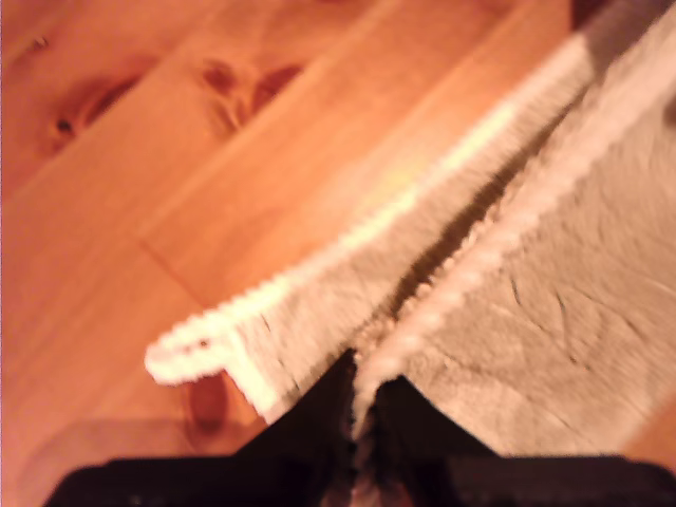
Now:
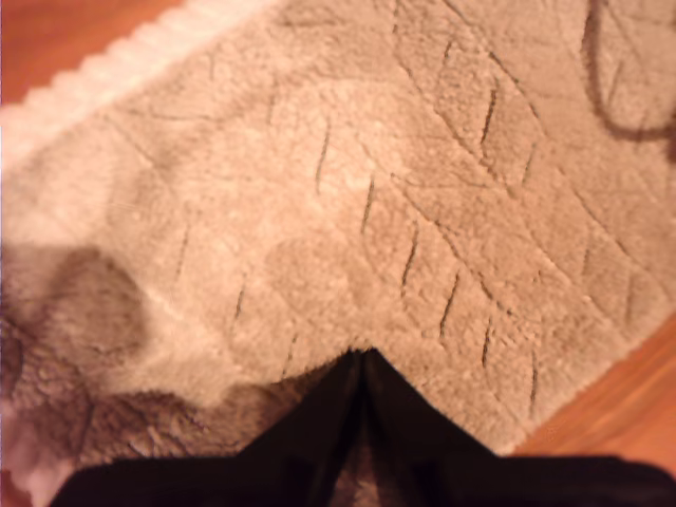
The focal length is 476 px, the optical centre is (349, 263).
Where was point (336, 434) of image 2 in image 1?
on the gripper
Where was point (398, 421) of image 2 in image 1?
on the gripper
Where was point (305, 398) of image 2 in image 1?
on the gripper
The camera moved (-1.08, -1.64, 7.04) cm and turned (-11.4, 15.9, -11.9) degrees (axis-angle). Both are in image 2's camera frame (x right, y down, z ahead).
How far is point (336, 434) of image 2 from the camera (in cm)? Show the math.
In image 1: it moves with the camera, so can't triangulate
Depth ~ 8.9 cm
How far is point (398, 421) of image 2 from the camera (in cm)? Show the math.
In image 1: it moves with the camera, so can't triangulate
Depth ~ 9.0 cm
